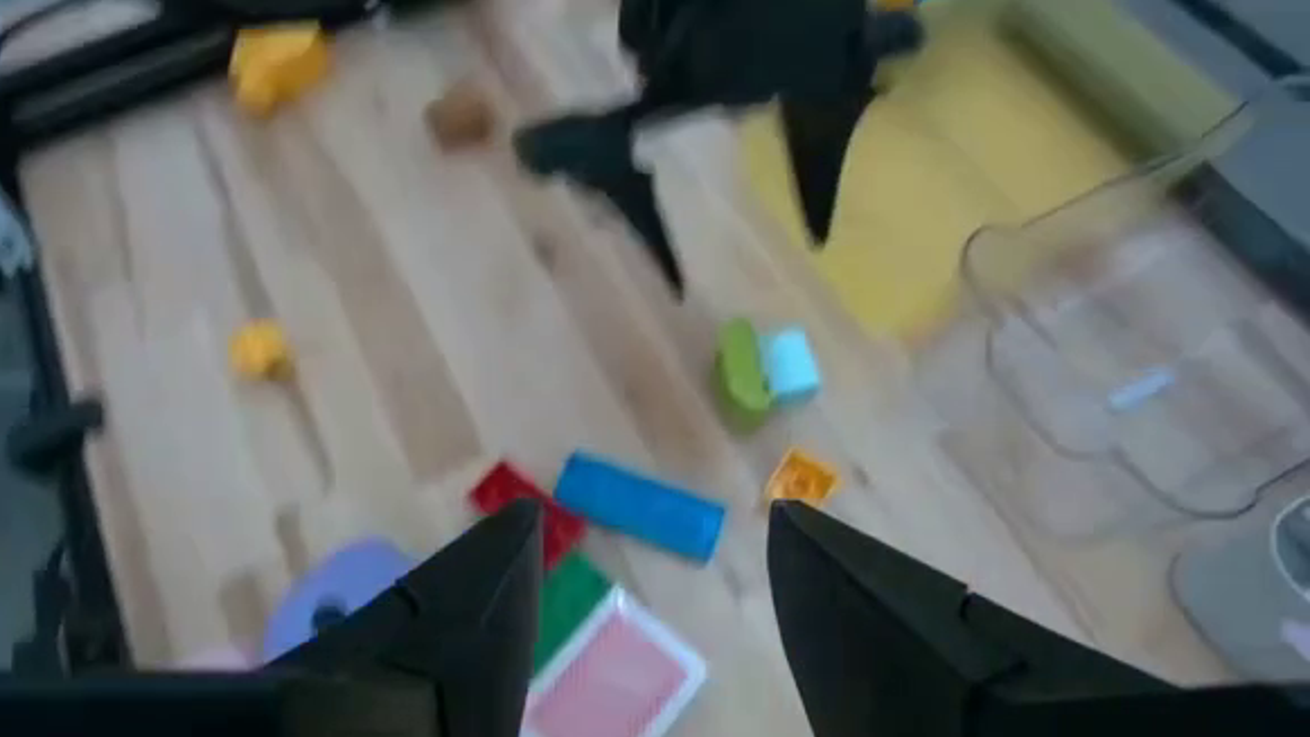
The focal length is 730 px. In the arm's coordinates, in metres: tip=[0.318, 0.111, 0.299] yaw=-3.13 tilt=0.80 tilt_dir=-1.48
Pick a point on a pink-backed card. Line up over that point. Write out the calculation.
Pink-backed card: at (612, 693)
Spot straight below the gripper: (658, 681)
Offset right in the picture ≈ -0.024 m
Offset up in the picture ≈ -0.006 m
Picture right, in the arm's axes = (cos(yaw), sin(yaw)) = (cos(-3.13), sin(-3.13)) = (-1.000, -0.012)
Picture up, in the arm's axes = (-sin(yaw), cos(yaw)) = (0.012, -1.000)
Move = offset right × picture right + offset up × picture up = -0.024 × (-1.000, -0.012) + (-0.006) × (0.012, -1.000) = (0.024, 0.006) m
Goal = tip + move = (0.318, 0.111) + (0.024, 0.006) = (0.342, 0.117) m
Distance to move = √(0.024² + 0.006²) = 0.025 m
Lined up before the move (within 0.02 m)? 0.025 ≥ 0.02, so no
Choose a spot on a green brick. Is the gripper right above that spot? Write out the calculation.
Green brick: at (576, 587)
Spot straight below the gripper: (658, 681)
Offset right in the picture ≈ -0.042 m
Offset up in the picture ≈ 0.048 m
Picture right, in the arm's axes = (cos(yaw), sin(yaw)) = (cos(-3.13), sin(-3.13)) = (-1.000, -0.012)
Picture up, in the arm's axes = (-sin(yaw), cos(yaw)) = (0.012, -1.000)
Move = offset right × picture right + offset up × picture up = -0.042 × (-1.000, -0.012) + 0.048 × (0.012, -1.000) = (0.043, -0.047) m
Goal = tip + move = (0.318, 0.111) + (0.043, -0.047) = (0.361, 0.064) m
Distance to move = √(0.043² + (-0.047)²) = 0.064 m
Lined up (within 0.02 m)? 0.064 ≥ 0.02, so no
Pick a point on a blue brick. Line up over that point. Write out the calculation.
Blue brick: at (605, 492)
Spot straight below the gripper: (658, 681)
Offset right in the picture ≈ -0.027 m
Offset up in the picture ≈ 0.103 m
Picture right, in the arm's axes = (cos(yaw), sin(yaw)) = (cos(-3.13), sin(-3.13)) = (-1.000, -0.012)
Picture up, in the arm's axes = (-sin(yaw), cos(yaw)) = (0.012, -1.000)
Move = offset right × picture right + offset up × picture up = -0.027 × (-1.000, -0.012) + 0.103 × (0.012, -1.000) = (0.028, -0.103) m
Goal = tip + move = (0.318, 0.111) + (0.028, -0.103) = (0.346, 0.008) m
Distance to move = √(0.028² + (-0.103)²) = 0.107 m
Lined up before the move (within 0.02 m)? 0.107 ≥ 0.02, so no
